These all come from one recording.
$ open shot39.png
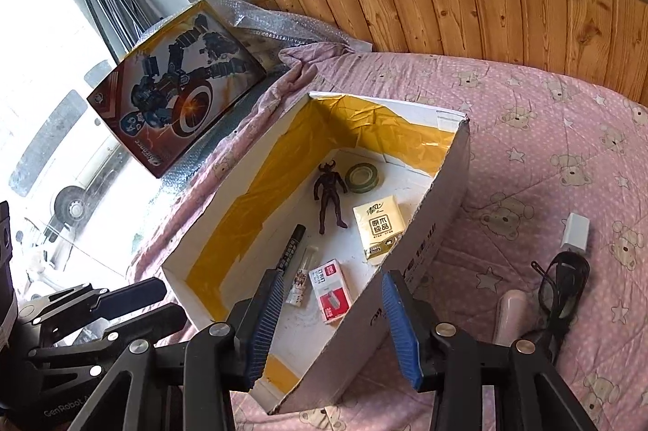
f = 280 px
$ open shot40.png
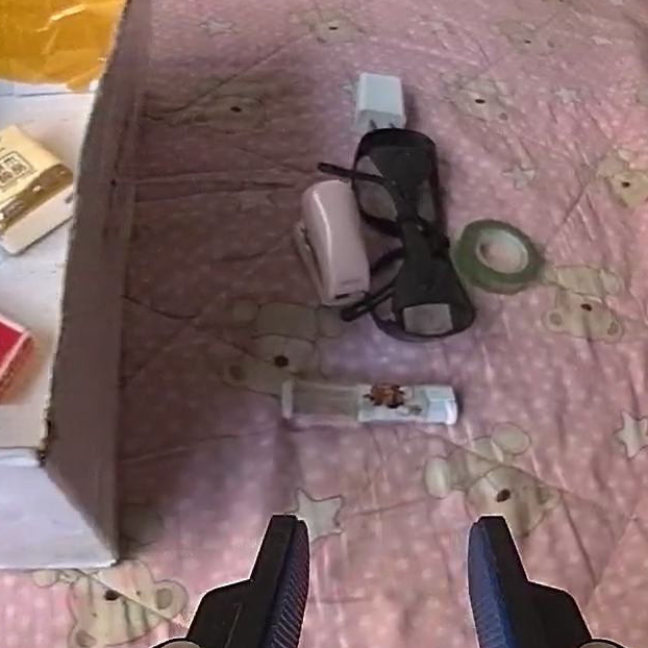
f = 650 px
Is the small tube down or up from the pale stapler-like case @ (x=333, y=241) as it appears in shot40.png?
down
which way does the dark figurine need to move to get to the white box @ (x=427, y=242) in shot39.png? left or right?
right
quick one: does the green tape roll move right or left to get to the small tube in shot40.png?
left
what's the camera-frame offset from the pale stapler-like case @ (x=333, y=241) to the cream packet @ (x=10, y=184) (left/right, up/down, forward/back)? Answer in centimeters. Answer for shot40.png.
left: 16.8 / up: 3.4 / back: 2.1
